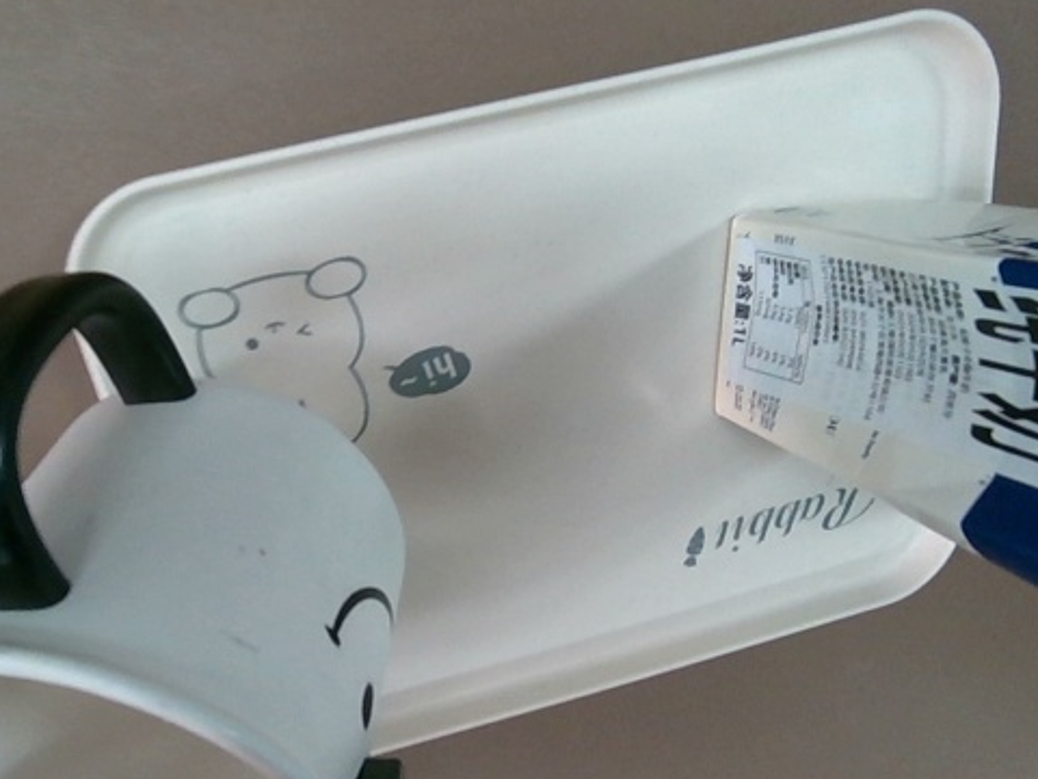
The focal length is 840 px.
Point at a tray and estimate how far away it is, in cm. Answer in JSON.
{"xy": [483, 286], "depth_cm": 27.6}
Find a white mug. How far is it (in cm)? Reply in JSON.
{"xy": [145, 654], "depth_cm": 11.1}
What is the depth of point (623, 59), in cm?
26.0
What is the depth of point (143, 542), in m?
0.127
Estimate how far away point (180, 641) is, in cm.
11.5
